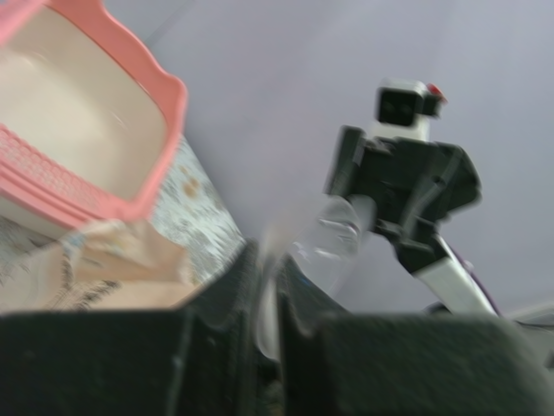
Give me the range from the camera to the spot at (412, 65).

The depth is 72.0 cm.

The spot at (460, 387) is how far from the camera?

2.9 cm, roughly.

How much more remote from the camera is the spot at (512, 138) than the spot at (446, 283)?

My estimate is 21.6 cm.

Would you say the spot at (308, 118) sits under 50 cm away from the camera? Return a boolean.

false

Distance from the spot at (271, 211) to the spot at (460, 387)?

Roughly 87.1 cm in a straight line.

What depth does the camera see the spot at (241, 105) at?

Its depth is about 84.7 cm.

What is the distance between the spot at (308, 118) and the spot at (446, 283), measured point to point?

Approximately 49.0 cm.

